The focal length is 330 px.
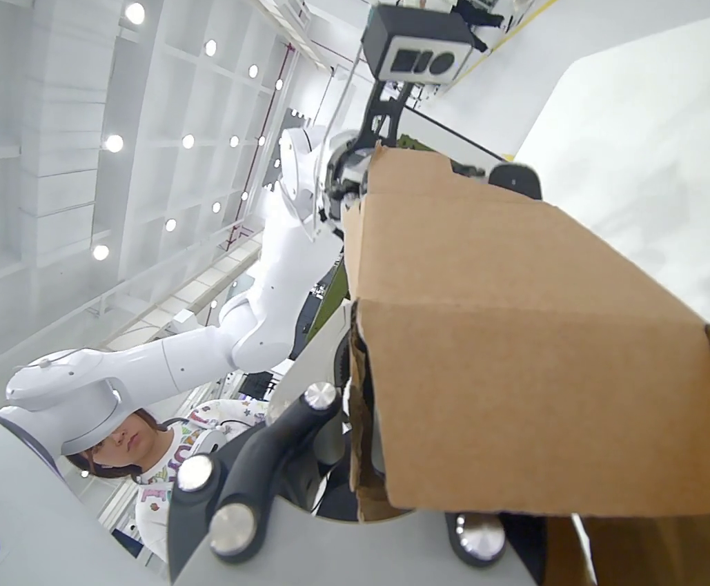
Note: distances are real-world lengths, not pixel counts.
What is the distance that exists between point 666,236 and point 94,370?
64.5cm

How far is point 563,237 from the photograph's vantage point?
0.100 meters

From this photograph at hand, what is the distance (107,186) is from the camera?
4.214 metres

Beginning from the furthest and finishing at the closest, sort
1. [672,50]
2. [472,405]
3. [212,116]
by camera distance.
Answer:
[212,116] > [672,50] > [472,405]

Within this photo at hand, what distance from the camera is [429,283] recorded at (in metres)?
0.077

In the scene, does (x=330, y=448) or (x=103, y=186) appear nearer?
(x=330, y=448)

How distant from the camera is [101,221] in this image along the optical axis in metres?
4.395

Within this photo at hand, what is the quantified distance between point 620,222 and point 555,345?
266mm

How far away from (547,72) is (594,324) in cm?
200.9

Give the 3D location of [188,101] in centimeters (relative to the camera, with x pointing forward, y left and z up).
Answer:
(441.3, 224.6, 258.8)

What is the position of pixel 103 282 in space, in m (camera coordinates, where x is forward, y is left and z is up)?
(4.599, 3.517, 0.159)

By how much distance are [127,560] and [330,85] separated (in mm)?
6117

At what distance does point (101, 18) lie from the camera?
120.67 inches

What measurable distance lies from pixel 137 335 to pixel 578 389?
589.0 centimetres

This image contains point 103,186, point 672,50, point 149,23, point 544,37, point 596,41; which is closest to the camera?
point 672,50

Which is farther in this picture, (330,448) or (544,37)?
(544,37)

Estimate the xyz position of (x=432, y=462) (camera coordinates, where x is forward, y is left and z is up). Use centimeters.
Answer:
(5.6, -1.4, -3.0)

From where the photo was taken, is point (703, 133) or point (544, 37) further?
point (544, 37)

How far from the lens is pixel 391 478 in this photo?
0.183 ft

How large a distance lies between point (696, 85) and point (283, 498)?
1.217ft

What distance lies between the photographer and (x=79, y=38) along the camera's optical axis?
299.9 centimetres

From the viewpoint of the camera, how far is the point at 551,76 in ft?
4.732

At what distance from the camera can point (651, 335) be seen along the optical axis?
62 mm
